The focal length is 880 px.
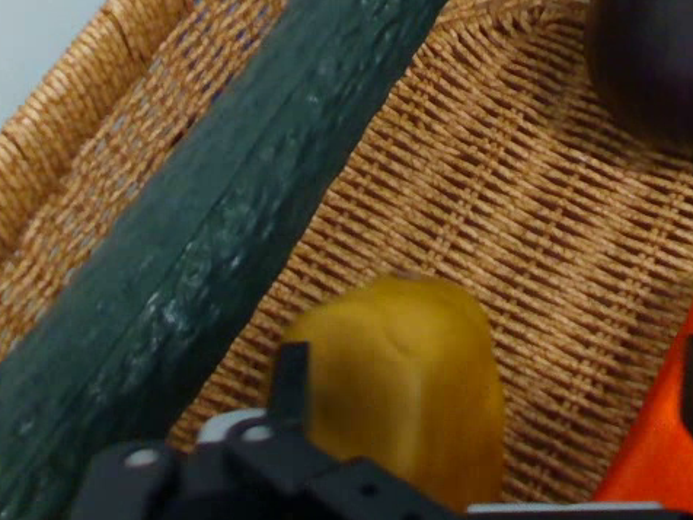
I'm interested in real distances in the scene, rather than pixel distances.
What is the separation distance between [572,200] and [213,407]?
138 millimetres

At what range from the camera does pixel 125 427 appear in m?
0.184

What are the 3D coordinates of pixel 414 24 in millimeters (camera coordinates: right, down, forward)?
(19, -65, 243)

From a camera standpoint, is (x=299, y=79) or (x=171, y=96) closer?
(x=299, y=79)

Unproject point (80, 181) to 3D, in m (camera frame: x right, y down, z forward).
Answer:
(-0.088, -0.026, 0.294)

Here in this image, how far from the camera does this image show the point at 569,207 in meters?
0.298

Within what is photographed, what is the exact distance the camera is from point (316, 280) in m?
0.293

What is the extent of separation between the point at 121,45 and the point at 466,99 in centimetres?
12.2

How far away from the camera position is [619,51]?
282mm

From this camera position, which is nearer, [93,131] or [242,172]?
[242,172]

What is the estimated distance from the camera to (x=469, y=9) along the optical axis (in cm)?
33.9

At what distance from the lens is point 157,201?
0.676 ft

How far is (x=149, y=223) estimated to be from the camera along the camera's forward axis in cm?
20.2

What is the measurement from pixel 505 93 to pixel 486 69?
0.52 inches

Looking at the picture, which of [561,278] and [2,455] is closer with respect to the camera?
[2,455]

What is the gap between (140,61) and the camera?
30.4 centimetres

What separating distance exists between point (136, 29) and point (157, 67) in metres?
0.015

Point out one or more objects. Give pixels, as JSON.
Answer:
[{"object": "yellow vegetable", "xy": [408, 385]}]
